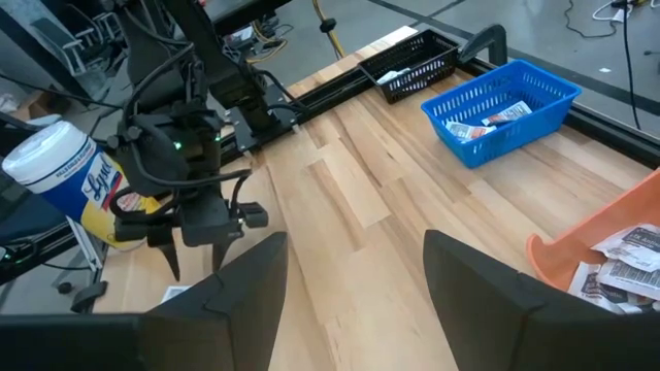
[request] Distance from the end of the fingers to the white packet at pixel (x=631, y=246), please.
(a) 9.7 centimetres (b) 56.4 centimetres (c) 17.4 centimetres (d) 31.3 centimetres
[reply] d
[request] Distance from the end of the fingers to the orange bin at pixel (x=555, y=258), please.
(a) 51.8 centimetres (b) 26.7 centimetres
[reply] b
